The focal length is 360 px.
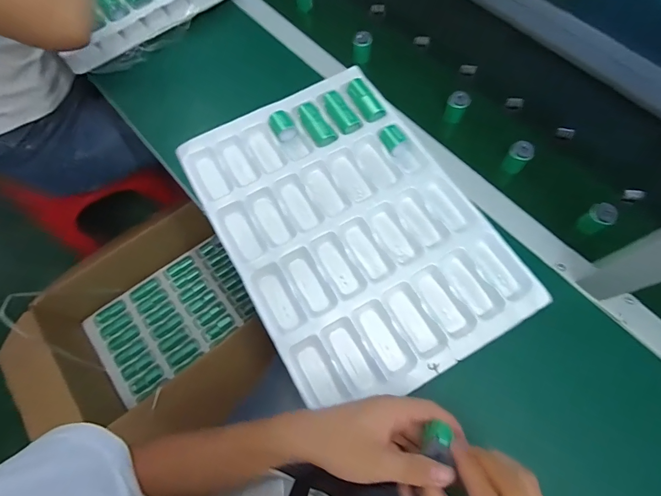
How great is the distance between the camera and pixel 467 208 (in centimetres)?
49.3

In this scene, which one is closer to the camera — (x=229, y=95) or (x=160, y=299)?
(x=229, y=95)

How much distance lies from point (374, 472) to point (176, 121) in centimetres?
69.9

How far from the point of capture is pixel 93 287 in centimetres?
93.1

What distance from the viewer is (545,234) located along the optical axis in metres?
0.48

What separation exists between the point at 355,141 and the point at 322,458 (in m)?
0.41

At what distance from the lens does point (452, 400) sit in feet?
2.36

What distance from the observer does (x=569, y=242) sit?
1.696 feet

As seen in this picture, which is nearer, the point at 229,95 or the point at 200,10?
the point at 200,10

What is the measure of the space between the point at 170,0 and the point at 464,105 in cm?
52.2

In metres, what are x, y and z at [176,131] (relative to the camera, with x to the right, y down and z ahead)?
(-0.314, -0.236, 0.723)

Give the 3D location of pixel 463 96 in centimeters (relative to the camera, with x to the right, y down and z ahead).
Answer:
(20.2, -22.9, 53.9)

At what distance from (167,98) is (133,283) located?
559 millimetres

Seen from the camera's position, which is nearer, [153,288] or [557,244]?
[557,244]

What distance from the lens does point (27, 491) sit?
0.850ft

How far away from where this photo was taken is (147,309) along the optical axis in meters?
0.98

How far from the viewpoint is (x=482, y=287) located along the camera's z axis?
0.46 metres

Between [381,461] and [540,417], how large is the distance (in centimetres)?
45.2

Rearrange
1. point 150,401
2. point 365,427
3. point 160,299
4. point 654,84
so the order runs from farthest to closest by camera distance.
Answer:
point 160,299, point 150,401, point 654,84, point 365,427

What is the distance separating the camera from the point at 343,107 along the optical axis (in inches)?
21.18

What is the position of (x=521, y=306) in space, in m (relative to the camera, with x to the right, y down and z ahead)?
(0.236, 0.073, 0.440)

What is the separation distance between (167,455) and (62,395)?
0.53 metres

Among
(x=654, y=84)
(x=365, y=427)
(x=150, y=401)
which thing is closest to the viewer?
(x=365, y=427)
